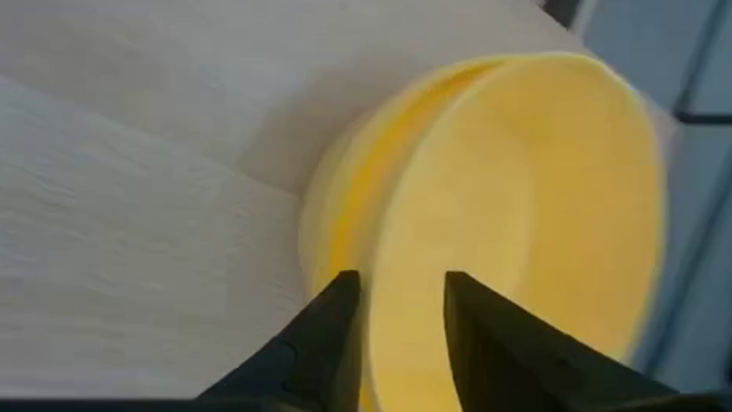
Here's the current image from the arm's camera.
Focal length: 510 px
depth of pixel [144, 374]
Roughly 0.165 m.
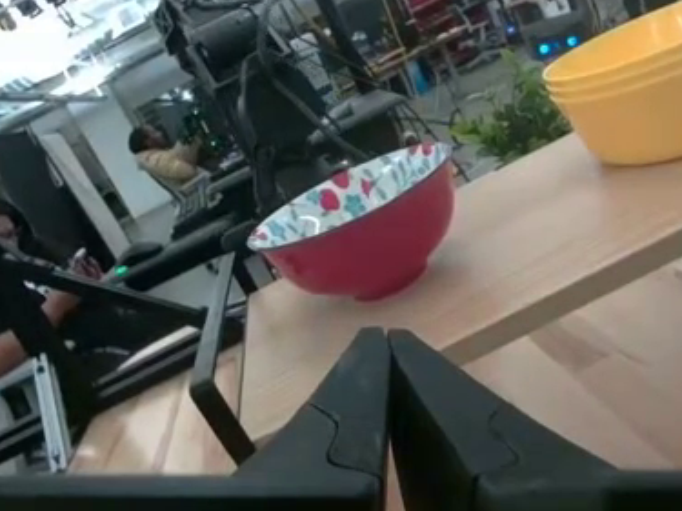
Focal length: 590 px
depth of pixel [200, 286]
Roughly 1.158 m.
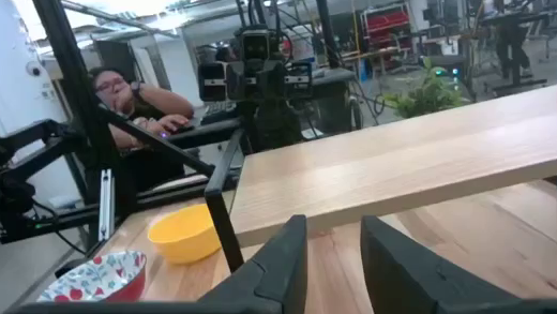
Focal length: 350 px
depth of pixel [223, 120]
Roughly 1.289 m.
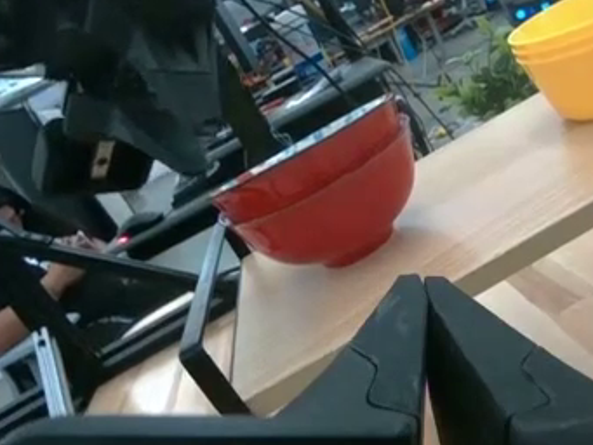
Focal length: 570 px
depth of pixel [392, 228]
Roughly 0.311 m.
